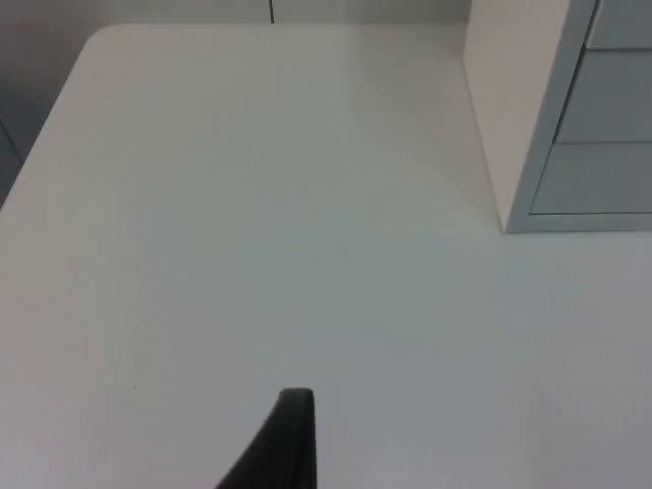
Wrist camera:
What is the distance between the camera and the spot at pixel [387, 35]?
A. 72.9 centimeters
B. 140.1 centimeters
A
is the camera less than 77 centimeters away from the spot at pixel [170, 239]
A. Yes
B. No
A
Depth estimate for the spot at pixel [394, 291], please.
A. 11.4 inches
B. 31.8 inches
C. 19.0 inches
C
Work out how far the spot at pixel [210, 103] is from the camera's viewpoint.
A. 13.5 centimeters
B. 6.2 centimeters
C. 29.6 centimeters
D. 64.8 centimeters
D
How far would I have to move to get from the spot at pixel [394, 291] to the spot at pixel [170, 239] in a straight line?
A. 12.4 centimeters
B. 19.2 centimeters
B
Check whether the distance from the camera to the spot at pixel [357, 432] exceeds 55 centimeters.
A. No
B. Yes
A
